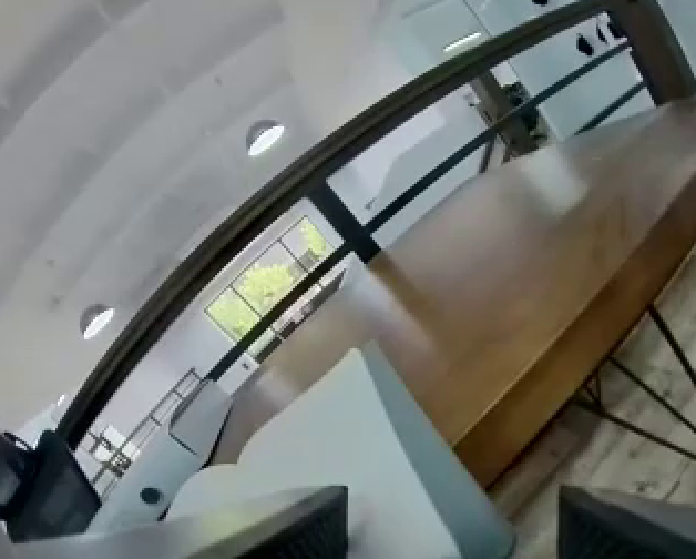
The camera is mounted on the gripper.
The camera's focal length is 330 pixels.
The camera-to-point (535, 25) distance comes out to 82.7 cm.
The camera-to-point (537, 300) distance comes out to 14.1 cm.
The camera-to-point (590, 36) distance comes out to 247.8 cm.
